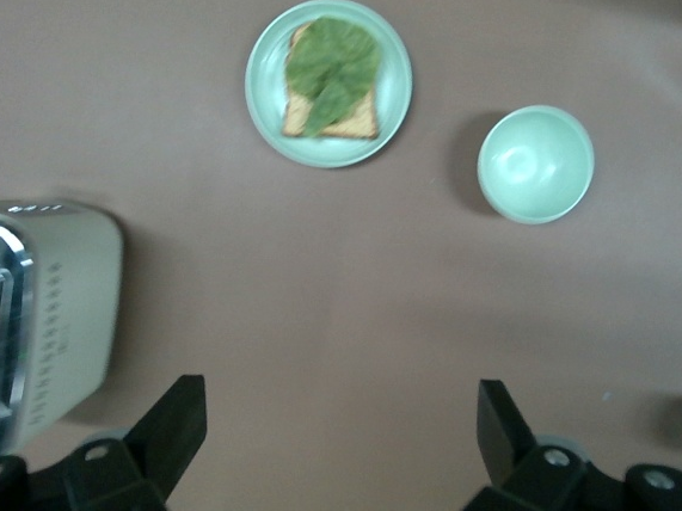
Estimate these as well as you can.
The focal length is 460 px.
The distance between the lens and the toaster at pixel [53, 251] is 451 mm.
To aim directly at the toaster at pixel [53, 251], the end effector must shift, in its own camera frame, up.
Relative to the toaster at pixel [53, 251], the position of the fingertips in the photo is lower.
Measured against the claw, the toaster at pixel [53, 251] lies left.
